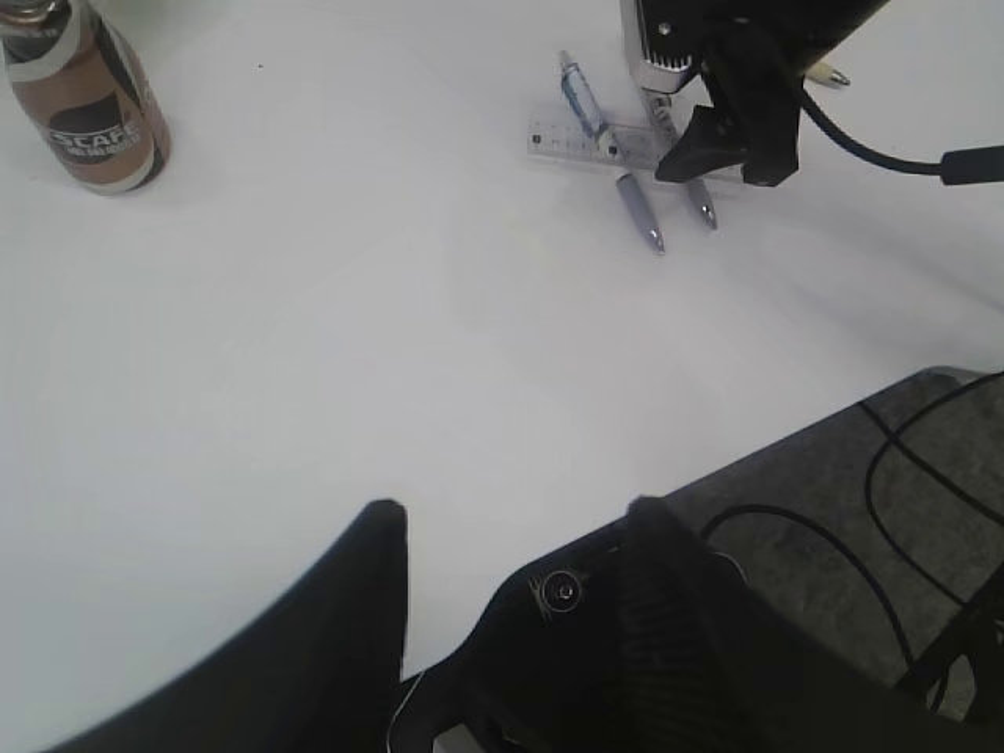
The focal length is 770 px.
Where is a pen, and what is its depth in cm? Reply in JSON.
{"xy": [581, 98], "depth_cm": 49.6}
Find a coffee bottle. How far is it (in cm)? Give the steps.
Pixel: (79, 79)
Edges: (31, 118), (134, 54)
Size in pixels = √((134 - 31)² + (118 - 54)²) = 121 px
Real size ≈ 5.5 cm
Depth = focal length · real size / size in pixels = 770 · 5.5 / 121 = 35.0 cm
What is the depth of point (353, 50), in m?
0.48
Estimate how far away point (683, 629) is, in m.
0.09
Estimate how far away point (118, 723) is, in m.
0.07
